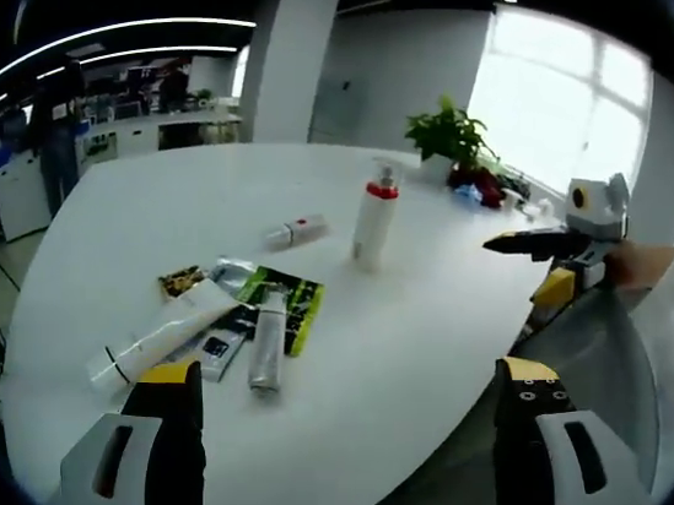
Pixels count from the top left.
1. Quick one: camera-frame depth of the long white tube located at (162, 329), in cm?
Close to 20 cm.
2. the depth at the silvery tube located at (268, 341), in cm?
That's 22 cm.
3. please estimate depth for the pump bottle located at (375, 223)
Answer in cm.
It's 35 cm away.
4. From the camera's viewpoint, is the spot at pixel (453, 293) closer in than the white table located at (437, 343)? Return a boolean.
false
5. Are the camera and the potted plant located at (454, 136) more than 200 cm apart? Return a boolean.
false
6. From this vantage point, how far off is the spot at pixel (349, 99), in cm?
Roughly 288 cm.
